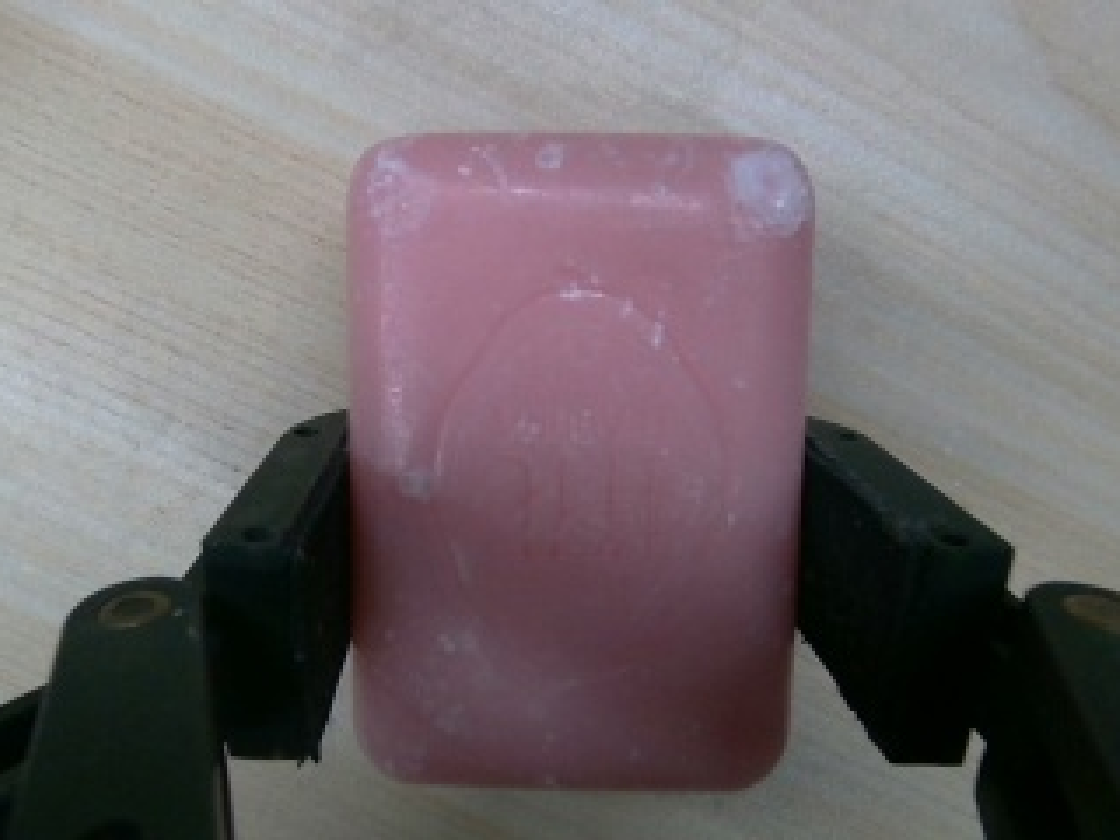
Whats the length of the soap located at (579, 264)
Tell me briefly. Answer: Somewhere around 7.1 cm.
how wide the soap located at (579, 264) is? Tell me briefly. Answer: Somewhere near 4.9 cm.
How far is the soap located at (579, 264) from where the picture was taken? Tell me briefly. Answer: 7.8 cm, roughly.
